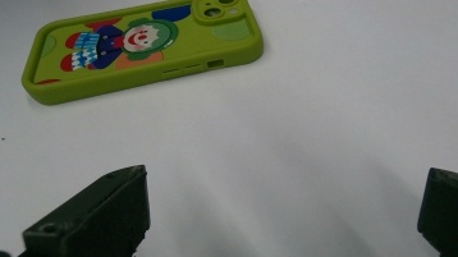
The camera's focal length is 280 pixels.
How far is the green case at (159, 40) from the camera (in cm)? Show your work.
Actual span ≈ 15.0 cm
Endpoints: (24, 69), (254, 20)
Apparent span = √((254 − 24)² + (69 − 20)²) = 235 px
Depth = focal length × actual span / apparent span = 280 × 15.0 / 235 = 17.9 cm
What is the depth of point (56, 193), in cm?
14.0
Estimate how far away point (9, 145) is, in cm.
16.0
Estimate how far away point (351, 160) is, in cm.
13.9
